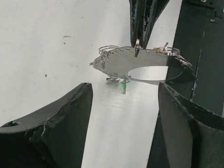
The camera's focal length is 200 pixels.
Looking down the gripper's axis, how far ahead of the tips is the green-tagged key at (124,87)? 14.3 centimetres
